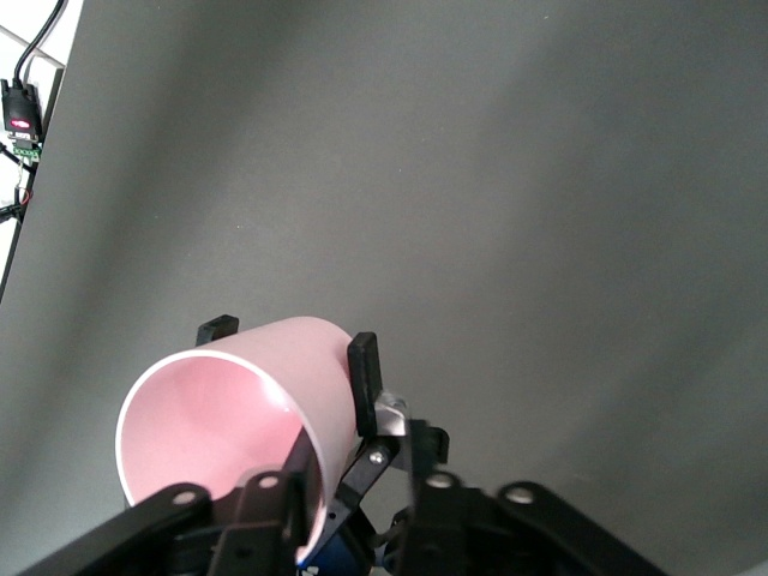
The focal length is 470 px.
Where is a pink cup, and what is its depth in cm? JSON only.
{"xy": [220, 411], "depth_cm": 19.6}
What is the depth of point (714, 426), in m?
0.628
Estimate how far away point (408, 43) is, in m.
0.468
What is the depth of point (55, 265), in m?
0.615
